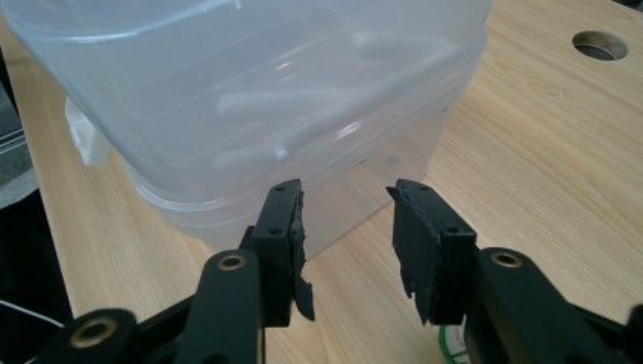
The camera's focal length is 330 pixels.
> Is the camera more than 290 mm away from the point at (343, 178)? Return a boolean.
False
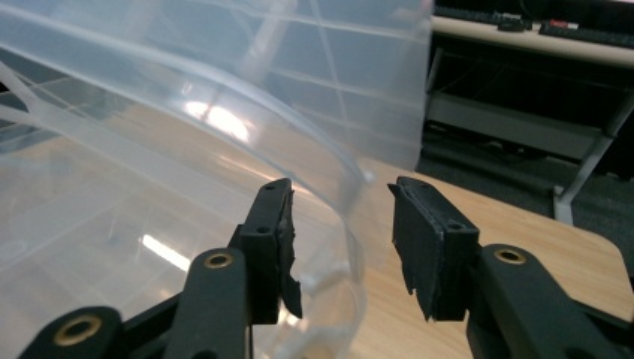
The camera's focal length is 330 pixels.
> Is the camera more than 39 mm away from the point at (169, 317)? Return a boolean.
True
